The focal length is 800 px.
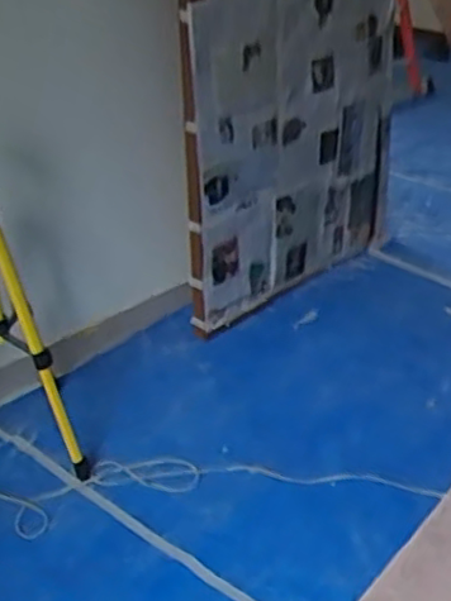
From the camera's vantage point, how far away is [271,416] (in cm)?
205.7

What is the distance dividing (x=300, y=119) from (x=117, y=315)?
785mm

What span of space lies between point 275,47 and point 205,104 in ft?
0.909

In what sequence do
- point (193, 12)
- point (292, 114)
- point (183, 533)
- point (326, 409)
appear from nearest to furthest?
point (183, 533)
point (193, 12)
point (326, 409)
point (292, 114)

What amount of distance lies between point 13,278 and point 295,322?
100.6cm

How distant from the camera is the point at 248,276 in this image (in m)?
2.443

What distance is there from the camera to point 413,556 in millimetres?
626

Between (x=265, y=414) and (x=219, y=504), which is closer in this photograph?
(x=219, y=504)

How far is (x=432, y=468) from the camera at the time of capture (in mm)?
1850

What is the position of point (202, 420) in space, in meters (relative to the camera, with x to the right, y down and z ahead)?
(-0.060, 0.312, 2.049)

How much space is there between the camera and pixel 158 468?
1855mm

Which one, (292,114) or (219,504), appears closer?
(219,504)

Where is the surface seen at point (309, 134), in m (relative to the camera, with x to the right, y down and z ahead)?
(0.250, -0.485, 2.419)

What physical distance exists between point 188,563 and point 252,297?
1052mm

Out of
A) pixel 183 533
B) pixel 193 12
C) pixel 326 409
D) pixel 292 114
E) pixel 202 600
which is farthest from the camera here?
pixel 292 114

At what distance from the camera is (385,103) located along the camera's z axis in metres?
2.667

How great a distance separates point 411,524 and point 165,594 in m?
0.557

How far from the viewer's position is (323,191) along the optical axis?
2562 mm

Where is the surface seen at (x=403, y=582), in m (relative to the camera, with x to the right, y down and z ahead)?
(0.138, 0.219, 0.603)

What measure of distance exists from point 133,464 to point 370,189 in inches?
56.02

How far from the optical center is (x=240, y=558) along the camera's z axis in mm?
1646

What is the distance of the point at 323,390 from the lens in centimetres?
214.4

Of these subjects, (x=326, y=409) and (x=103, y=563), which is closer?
(x=103, y=563)
